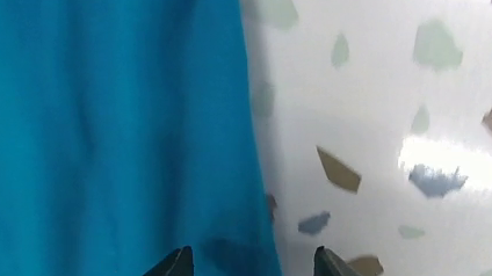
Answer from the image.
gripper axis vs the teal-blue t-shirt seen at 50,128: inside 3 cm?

no

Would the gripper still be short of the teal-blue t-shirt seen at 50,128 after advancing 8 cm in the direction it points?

no

